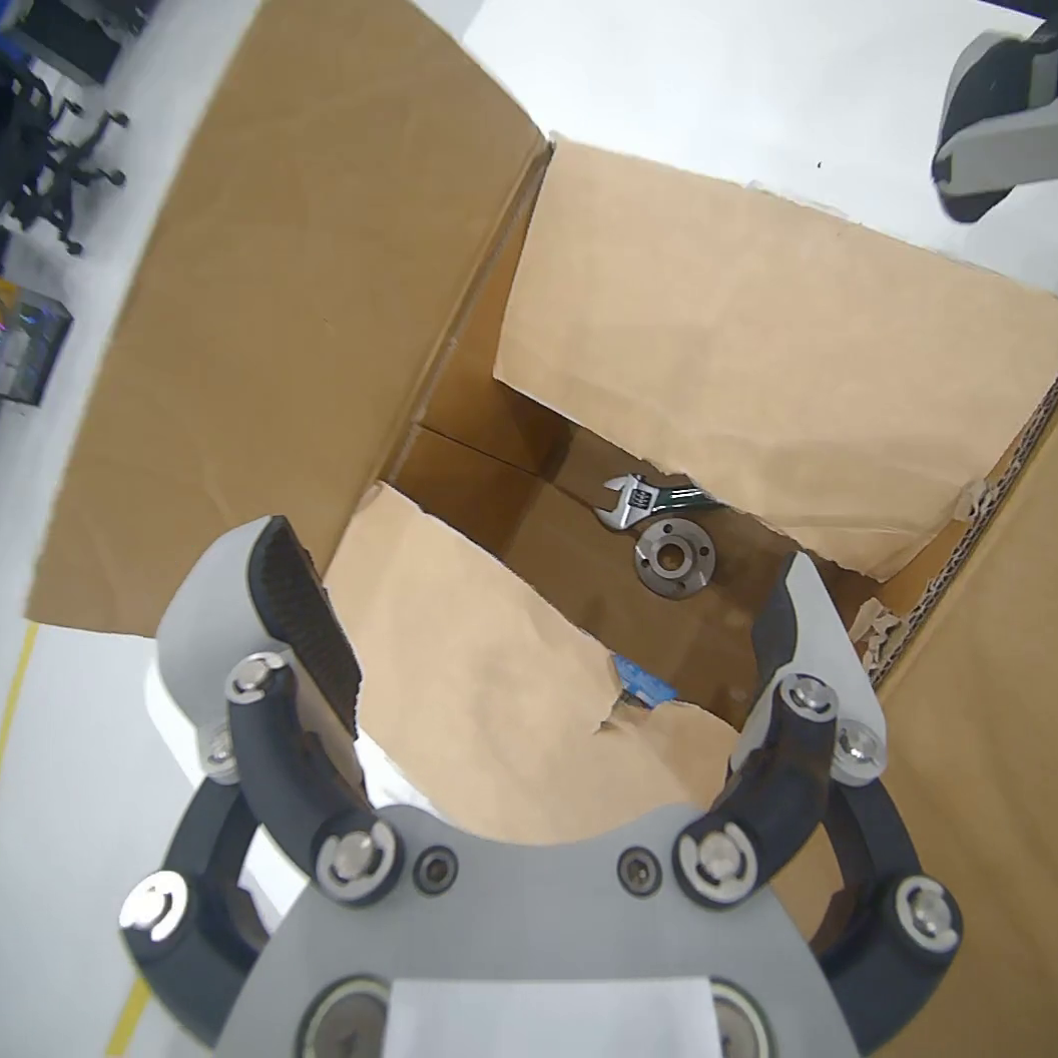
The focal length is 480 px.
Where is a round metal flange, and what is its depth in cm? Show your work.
Pixel: (682, 538)
Edge pixels: (634, 558), (714, 558)
Size in pixels = 714 - 634 = 80 px
Physical size ≈ 5.7 cm
Depth = focal length × physical size / size in pixels = 480 × 5.7 / 80 = 34.2 cm
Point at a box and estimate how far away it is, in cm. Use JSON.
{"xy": [308, 332], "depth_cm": 21.5}
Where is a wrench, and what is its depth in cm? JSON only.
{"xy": [642, 501], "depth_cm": 36.1}
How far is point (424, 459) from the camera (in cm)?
28.3
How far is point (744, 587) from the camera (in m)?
0.33
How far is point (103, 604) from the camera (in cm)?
21.7
